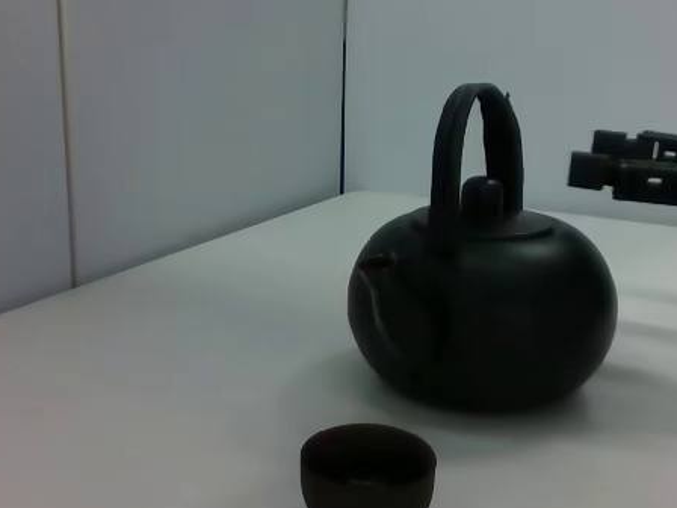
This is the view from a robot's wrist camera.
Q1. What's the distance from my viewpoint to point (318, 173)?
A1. 90.3 centimeters.

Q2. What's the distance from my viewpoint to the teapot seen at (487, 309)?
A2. 40.9 centimeters.

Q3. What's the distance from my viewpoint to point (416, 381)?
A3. 43.1 centimeters.

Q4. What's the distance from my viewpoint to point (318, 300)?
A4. 60.8 centimeters.

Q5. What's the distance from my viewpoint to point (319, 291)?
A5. 63.0 centimeters.

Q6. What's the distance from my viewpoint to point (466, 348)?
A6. 41.2 centimeters.

